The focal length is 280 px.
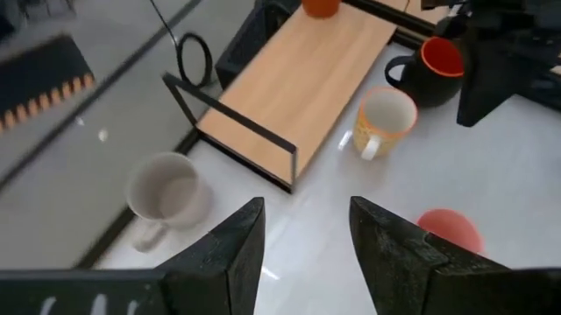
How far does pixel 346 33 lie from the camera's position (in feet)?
1.85

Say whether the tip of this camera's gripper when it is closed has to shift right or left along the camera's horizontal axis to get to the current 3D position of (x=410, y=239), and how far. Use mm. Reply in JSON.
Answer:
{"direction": "right", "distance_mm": 21}

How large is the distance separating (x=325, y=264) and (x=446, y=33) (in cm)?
34.8

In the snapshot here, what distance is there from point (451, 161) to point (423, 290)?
0.52 m

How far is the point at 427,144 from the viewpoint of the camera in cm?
52.0

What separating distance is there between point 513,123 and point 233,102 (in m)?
0.53

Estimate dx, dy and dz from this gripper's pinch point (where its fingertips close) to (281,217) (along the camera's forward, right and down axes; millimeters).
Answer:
(363, -12, 76)

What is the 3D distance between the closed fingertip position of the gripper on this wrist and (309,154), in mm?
355

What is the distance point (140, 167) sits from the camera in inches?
16.05

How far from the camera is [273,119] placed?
1.604 feet

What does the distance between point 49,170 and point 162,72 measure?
778 millimetres

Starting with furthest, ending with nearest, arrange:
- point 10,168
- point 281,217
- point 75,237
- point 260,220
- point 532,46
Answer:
1. point 10,168
2. point 75,237
3. point 281,217
4. point 532,46
5. point 260,220

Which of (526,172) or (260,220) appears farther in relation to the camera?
(526,172)

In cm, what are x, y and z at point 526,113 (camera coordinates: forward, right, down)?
(54.3, 47.2, -9.1)

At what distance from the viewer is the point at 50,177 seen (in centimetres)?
141.2

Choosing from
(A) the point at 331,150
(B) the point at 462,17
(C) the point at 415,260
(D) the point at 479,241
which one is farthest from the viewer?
(A) the point at 331,150

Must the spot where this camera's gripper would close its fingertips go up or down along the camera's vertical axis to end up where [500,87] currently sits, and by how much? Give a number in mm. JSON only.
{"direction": "up", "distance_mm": 82}

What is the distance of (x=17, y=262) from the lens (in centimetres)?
125.5

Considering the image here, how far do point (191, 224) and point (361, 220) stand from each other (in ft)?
1.37

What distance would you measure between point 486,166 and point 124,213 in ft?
2.07

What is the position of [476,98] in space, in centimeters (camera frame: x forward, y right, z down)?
(25.2, 17.4, -5.6)

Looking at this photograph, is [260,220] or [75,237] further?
[75,237]

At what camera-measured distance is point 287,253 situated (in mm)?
450

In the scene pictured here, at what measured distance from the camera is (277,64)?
536mm

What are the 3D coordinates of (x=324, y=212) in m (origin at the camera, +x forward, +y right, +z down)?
(0.475, 0.070, 0.087)

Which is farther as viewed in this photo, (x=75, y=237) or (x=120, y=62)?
(x=120, y=62)

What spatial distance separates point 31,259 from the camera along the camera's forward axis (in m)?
1.26
